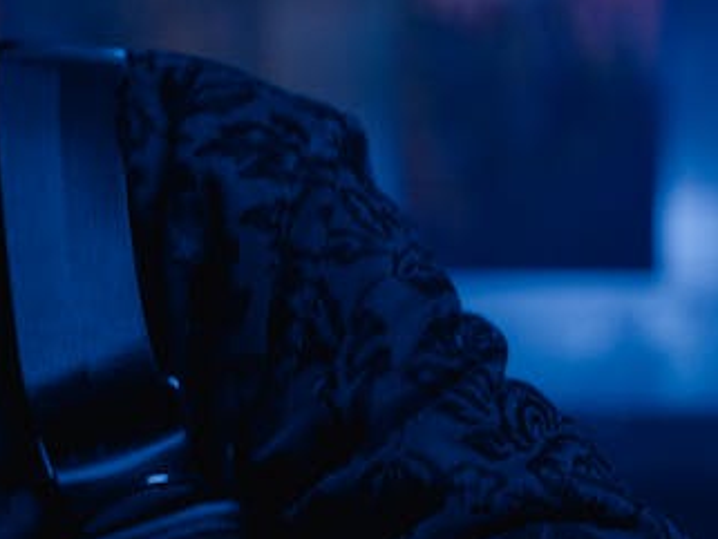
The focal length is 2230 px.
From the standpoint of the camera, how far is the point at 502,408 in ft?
3.85

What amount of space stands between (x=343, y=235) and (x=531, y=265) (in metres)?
4.70

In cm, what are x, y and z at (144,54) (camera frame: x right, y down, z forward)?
(-13, -13, 133)

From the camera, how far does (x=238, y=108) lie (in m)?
1.29

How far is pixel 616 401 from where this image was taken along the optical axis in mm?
5916

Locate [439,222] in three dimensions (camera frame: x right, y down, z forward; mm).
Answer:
(212, -124, 5885)

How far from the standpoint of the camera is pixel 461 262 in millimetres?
5906

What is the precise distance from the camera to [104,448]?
1.21 m

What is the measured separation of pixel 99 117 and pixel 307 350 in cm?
18

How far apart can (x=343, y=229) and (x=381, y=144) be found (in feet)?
15.2

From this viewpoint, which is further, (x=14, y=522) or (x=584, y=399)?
(x=584, y=399)

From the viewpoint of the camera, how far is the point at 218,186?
4.09 feet

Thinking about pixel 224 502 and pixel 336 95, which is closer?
pixel 224 502

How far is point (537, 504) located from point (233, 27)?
188 inches

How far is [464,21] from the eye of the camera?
5938 mm

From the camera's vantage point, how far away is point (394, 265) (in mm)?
1232

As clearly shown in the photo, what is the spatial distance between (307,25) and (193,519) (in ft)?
15.6

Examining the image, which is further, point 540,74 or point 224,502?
point 540,74

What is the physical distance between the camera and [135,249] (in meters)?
1.24

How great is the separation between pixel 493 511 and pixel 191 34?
4725 mm

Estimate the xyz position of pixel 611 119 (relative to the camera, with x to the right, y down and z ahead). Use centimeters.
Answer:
(67, -40, 596)
